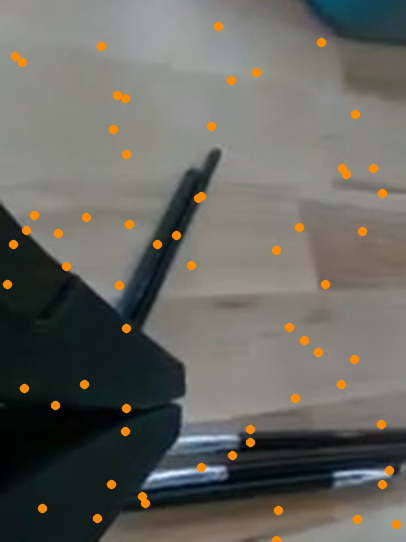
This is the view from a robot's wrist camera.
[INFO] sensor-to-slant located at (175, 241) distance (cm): 31.2
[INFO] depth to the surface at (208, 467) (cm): 28.9
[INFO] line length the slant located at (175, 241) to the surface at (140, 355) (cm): 21.9
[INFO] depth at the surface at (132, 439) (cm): 9.0
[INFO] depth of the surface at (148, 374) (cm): 9.5
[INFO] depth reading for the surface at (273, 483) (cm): 30.2
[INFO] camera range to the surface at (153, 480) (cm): 27.7
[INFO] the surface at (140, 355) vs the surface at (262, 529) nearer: surface at (140, 355)
